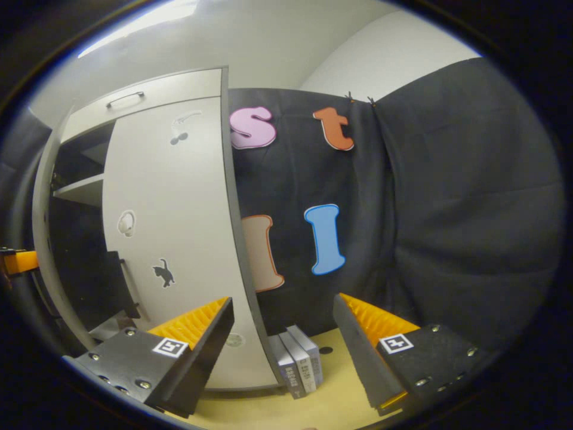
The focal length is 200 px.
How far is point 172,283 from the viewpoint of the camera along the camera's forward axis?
0.827 ft

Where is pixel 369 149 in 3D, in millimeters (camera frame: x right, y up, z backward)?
(377, 339, -762)

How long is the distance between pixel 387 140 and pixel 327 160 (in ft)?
1.277

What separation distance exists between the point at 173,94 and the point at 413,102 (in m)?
0.967

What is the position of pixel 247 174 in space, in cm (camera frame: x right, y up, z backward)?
(-13.1, 15.5, -62.4)

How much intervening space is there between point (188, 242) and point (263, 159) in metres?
0.465

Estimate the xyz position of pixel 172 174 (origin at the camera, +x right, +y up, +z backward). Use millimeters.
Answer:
(-188, 78, -270)

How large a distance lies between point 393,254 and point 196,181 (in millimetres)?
832

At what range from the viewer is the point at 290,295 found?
63.7cm

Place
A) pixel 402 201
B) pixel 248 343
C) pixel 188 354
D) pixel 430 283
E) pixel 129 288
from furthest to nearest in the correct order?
pixel 402 201 > pixel 430 283 > pixel 248 343 > pixel 129 288 > pixel 188 354

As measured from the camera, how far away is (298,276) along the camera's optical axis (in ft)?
2.126

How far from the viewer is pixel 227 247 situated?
0.283 m

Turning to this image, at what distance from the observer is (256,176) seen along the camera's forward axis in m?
0.632

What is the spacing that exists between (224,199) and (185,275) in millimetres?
153

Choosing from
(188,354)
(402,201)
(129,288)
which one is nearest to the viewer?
(188,354)

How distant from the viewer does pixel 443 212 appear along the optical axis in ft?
1.820

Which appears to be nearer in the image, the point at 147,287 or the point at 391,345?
the point at 391,345

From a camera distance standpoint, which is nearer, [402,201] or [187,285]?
[187,285]

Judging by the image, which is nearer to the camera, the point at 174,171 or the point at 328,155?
the point at 174,171

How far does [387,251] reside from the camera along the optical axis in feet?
2.433

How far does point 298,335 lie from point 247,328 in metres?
0.216

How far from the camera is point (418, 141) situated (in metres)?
0.642

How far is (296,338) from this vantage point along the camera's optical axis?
0.398 m
